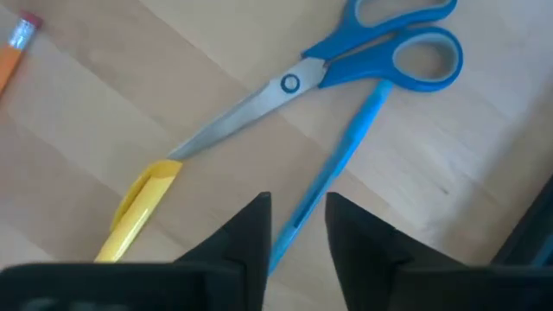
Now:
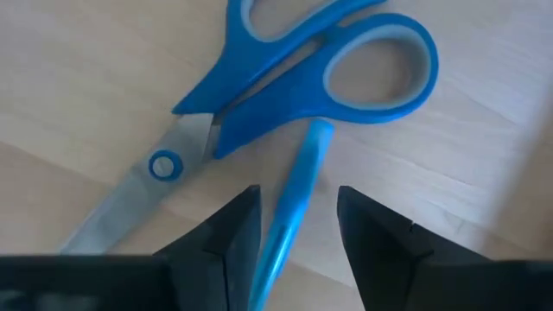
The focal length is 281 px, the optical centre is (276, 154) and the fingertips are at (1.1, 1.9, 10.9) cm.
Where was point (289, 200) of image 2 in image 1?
[357, 124]
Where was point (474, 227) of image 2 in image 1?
[469, 179]
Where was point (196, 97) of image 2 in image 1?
[317, 48]
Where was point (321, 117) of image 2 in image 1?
[386, 79]
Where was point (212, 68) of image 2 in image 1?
[328, 35]
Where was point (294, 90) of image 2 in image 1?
[373, 59]
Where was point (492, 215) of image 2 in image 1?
[482, 174]
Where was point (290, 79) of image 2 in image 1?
[372, 53]
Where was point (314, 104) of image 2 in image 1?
[383, 70]
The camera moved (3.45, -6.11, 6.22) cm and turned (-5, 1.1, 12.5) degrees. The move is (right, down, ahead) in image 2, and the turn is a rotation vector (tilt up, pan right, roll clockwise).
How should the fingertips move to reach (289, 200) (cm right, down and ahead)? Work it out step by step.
Match in image 1: (357, 124)
Lens distortion: small
Without the rotation = (357, 124) rotated by (5, -1.1, -12.5) degrees = (341, 83)
Disparity in y = 83 − 200 = -117 px
Pixels from centre = 83 − 154 = -71 px
Depth = (focal length × move down − pixels from centre × move ahead) / disparity = (281 × (-6.11) − (-71) × 6.22) / (-117) = (-1716.91 − (-441.62)) / (-117) = -1275.29 / (-117) = 10.9 cm
Right of the camera = (x − centre x) × depth / focal length = (289 − 276) × 10.9 / 281 = 0.5 cm
Down from the camera = (y − centre y) × depth / focal length = (200 − 154) × 10.9 / 281 = 1.8 cm
From the fingertips = (right, down, depth) − fingertips = (0.5, 1.8, 10.9) − (1.1, 1.9, 10.9) = (-0.6, -0.1, 0.0) cm
Would closing now pinch that exact spot? yes
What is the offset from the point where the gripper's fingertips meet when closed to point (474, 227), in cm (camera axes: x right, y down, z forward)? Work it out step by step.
Match in image 1: (469, 179)
Lens distortion: small
Without the rotation = (469, 179) rotated by (5, -1.1, -12.5) degrees = (460, 113)
Disparity in y = 113 − 227 = -114 px
Pixels from centre = 113 − 154 = -41 px
Depth = (focal length × move down − pixels from centre × move ahead) / disparity = (281 × (-6.11) − (-41) × 6.22) / (-114) = (-1716.91 − (-255.02)) / (-114) = -1461.89 / (-114) = 12.8 cm
Right of the camera ≈ 9.2 cm
Down from the camera ≈ 3.4 cm
From the fingertips = (right, down, depth) − fingertips = (9.2, 3.4, 12.8) − (1.1, 1.9, 10.9) = (8.1, 1.5, 1.9) cm
Would closing now pinch that exact spot? no
